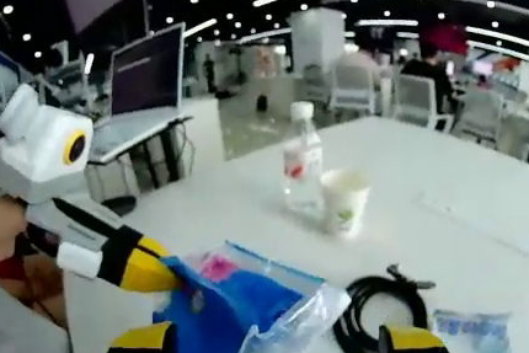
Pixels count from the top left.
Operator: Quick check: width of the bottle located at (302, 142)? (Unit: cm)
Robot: Roughly 5.6 centimeters.
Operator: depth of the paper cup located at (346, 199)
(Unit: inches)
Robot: Roughly 13.0 inches.
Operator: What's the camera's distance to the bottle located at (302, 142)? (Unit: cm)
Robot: Roughly 37.1 centimeters.
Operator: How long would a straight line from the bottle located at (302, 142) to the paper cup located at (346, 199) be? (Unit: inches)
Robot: Roughly 4.3 inches.
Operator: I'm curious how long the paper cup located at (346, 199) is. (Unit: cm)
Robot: Roughly 9.7 centimeters.
